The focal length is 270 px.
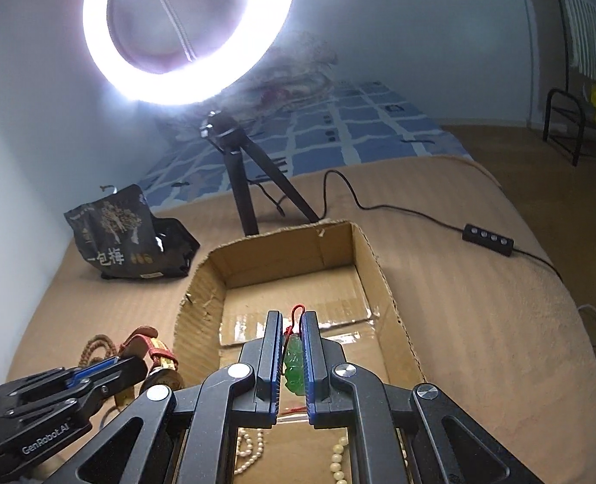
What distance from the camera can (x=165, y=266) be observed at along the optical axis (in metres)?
0.341

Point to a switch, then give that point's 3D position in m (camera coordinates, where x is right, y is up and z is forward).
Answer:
[488,240], at (0.229, 0.004, 0.260)

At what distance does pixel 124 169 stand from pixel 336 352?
994 mm

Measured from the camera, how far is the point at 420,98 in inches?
50.52

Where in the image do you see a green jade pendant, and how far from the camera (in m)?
[294, 365], 0.110 m

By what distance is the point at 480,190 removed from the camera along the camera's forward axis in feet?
1.150

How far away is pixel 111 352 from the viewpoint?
0.274 m

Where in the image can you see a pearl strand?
[248,449]

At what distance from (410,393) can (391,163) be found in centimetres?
45.6

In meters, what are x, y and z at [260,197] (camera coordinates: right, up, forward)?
(-0.067, 0.079, 0.466)

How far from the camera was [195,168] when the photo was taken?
0.714 m

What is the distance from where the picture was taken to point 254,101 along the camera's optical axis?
93.4cm

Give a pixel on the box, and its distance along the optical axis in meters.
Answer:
[377,266], 0.212 meters

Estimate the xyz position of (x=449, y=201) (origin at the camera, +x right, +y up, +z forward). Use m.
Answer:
(0.224, 0.062, 0.345)

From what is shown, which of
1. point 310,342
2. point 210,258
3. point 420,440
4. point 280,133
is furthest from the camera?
point 280,133

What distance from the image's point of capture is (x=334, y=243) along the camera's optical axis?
0.279 m

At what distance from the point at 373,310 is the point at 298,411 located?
0.373 ft

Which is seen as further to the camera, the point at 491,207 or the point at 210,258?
the point at 491,207

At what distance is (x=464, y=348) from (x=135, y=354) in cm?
26.6

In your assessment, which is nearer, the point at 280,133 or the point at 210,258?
the point at 210,258

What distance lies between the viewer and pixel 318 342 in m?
0.093
